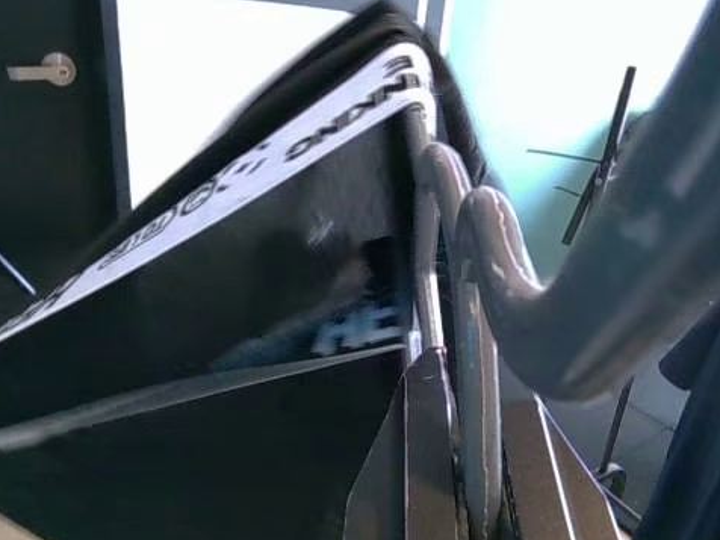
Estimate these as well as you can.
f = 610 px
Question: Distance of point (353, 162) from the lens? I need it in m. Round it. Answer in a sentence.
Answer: From the lens, point (353, 162) is about 0.12 m away.

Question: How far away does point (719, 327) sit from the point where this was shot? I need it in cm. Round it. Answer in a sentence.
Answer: Point (719, 327) has a depth from the camera of 79 cm.

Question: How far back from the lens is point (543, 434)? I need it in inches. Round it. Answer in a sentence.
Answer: The depth of point (543, 434) is 3 in.

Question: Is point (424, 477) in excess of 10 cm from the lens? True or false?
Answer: false

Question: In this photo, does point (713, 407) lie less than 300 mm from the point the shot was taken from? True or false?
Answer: false

